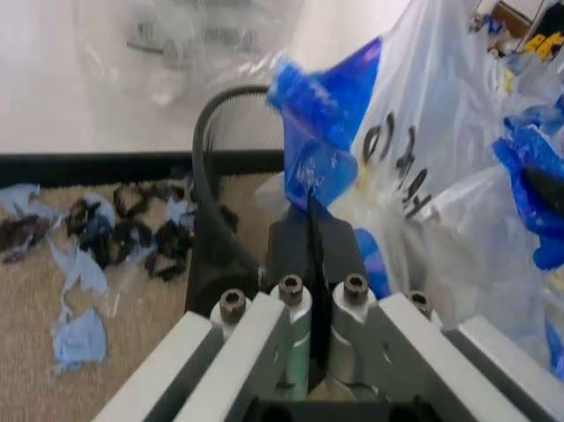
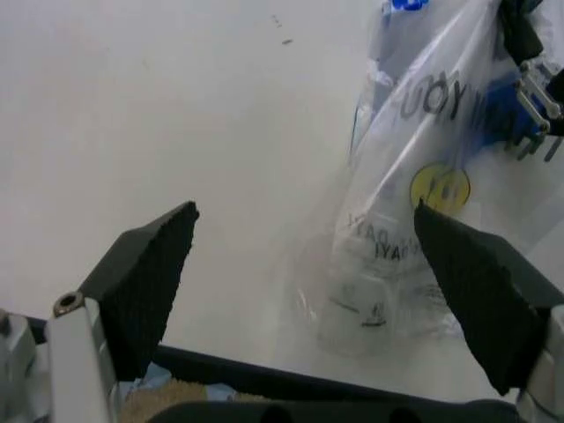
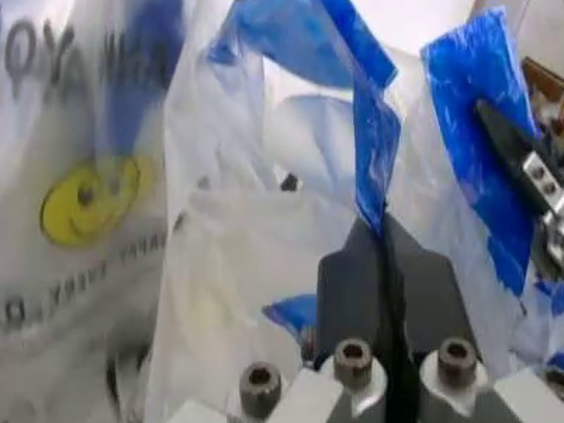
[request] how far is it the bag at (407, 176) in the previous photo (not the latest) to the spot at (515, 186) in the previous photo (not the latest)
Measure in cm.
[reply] about 18.9 cm
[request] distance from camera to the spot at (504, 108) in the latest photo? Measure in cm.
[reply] about 24.4 cm
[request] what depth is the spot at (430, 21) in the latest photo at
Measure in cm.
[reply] about 61.4 cm
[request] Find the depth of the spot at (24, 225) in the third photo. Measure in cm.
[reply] about 32.9 cm
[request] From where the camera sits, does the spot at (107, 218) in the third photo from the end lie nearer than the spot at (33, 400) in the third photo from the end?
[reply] no
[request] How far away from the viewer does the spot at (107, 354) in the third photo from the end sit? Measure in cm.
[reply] about 36.2 cm
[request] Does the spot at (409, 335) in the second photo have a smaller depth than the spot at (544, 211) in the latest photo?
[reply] no
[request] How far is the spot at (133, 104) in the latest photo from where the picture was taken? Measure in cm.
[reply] about 38.9 cm
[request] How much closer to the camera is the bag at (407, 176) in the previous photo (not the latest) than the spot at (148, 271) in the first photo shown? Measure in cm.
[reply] 13.3 cm
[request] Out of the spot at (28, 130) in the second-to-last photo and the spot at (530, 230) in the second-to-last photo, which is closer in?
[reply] the spot at (28, 130) in the second-to-last photo
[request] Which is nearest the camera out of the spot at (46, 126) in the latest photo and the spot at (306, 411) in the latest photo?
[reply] the spot at (306, 411) in the latest photo
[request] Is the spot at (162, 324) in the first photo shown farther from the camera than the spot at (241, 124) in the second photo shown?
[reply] yes
